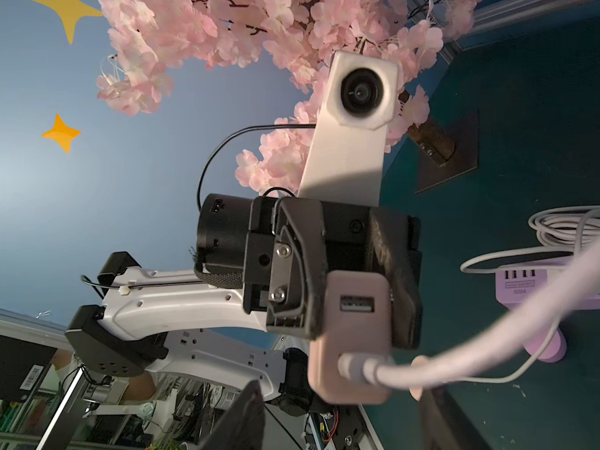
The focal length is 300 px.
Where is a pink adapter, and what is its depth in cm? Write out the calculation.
Location: (347, 345)
Edge pixels: (317, 338), (390, 338)
Span in pixels = 390 - 317 = 73 px
Real span: about 2.8 cm
Depth = focal length * real span / span in pixels = 300 * 2.8 / 73 = 11.5 cm
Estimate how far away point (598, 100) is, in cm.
43.0
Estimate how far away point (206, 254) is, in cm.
23.7
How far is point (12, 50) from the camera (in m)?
0.520
